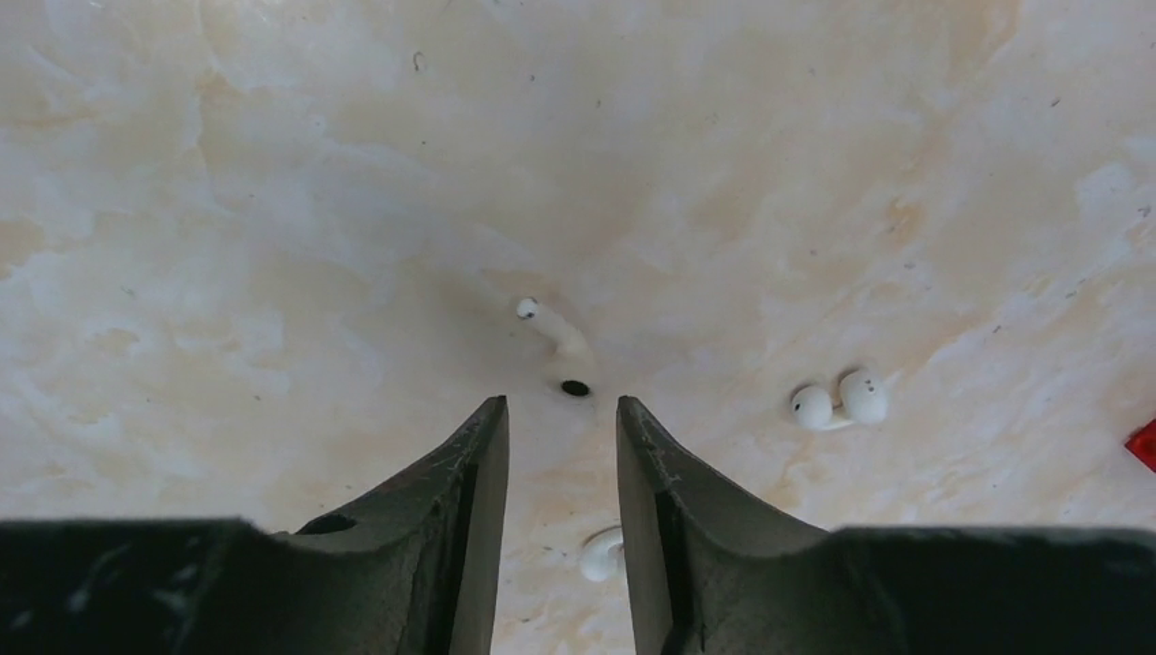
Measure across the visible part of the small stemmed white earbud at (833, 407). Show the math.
True size ≈ 2.6 cm
Endpoints: (797, 420), (883, 390)
Size in pixels = √((883 - 797)² + (420 - 390)²) = 91 px
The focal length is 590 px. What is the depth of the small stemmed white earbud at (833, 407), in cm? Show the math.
Distance from the camera = focal length × true size / size in pixels = 590 × 2.6 / 91 = 16.9 cm
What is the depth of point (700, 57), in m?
0.121
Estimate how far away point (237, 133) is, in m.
0.117
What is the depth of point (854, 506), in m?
0.231
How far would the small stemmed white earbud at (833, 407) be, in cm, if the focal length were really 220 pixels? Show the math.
Distance from the camera = focal length × true size / size in pixels = 220 × 2.6 / 91 = 6.3 cm
